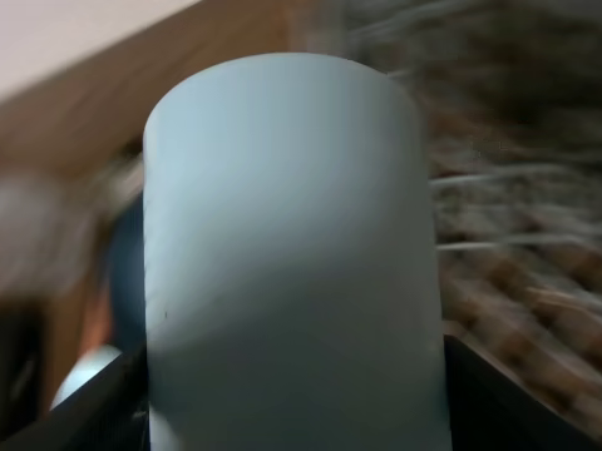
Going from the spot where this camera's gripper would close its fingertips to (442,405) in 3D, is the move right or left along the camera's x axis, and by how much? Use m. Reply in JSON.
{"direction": "right", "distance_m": 0.030}

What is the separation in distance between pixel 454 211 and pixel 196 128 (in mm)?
285

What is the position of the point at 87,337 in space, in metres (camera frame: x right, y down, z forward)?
(-0.276, 0.145, 0.524)

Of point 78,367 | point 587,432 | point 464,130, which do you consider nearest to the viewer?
point 587,432

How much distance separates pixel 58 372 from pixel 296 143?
1.948ft

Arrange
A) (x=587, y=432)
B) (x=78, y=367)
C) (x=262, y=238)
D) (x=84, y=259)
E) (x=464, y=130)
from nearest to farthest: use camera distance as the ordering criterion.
(x=262, y=238) → (x=587, y=432) → (x=464, y=130) → (x=78, y=367) → (x=84, y=259)

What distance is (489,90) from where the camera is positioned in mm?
342

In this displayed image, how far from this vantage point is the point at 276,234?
79 mm

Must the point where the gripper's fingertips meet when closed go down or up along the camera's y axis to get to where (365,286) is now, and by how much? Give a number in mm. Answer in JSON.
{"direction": "up", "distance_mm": 22}

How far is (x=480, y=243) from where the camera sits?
31.8 cm

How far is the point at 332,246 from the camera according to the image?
8.0cm

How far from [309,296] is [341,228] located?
15 mm

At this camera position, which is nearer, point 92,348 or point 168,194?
point 168,194

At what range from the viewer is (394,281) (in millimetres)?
84

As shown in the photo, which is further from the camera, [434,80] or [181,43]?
[181,43]

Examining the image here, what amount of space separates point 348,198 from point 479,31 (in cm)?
34.9

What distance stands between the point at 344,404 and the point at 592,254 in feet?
0.938

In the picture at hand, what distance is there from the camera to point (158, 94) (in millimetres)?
562

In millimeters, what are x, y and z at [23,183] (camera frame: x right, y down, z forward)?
(-377, -57, 550)

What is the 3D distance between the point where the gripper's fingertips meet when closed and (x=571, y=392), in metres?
0.274

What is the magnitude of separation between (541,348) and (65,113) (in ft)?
2.375

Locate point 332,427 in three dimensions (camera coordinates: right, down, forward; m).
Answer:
(0.006, 0.038, 0.076)

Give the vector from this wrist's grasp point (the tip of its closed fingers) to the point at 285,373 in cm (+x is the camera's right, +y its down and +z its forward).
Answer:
(-0.3, -0.7, -1.9)

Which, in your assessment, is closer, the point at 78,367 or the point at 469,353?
the point at 469,353

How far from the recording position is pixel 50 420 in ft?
0.209

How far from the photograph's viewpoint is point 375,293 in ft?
0.266

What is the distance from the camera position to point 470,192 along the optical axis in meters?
0.328
